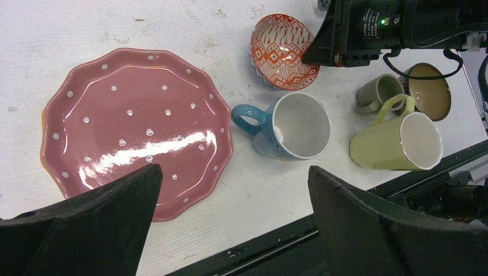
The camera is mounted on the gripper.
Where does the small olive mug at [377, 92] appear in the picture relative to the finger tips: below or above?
above
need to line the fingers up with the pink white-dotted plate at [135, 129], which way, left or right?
left
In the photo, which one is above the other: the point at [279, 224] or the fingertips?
the fingertips
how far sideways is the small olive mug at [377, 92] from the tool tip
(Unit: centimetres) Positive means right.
+22.9
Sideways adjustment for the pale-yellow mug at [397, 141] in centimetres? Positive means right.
+21.7
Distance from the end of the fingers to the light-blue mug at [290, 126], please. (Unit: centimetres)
23.0
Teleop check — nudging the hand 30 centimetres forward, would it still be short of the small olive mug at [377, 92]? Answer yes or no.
no
